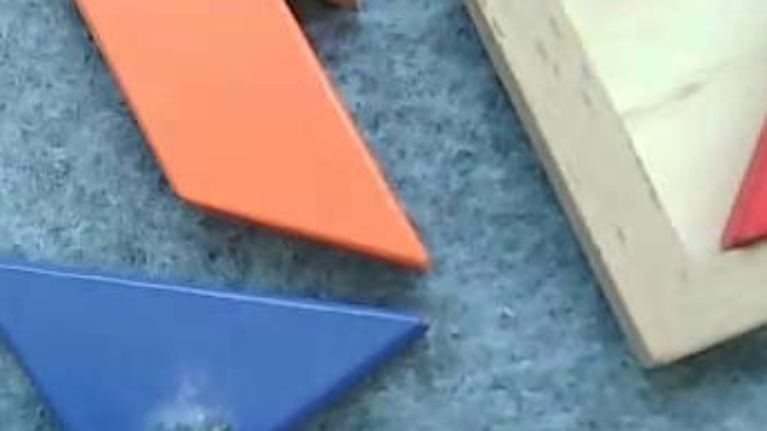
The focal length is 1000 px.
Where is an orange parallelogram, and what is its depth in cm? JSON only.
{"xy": [247, 125], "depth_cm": 13.5}
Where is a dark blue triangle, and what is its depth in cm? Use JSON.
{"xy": [134, 358], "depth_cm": 13.4}
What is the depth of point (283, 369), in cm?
13.1
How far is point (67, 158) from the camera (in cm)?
14.9
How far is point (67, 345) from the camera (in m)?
0.14
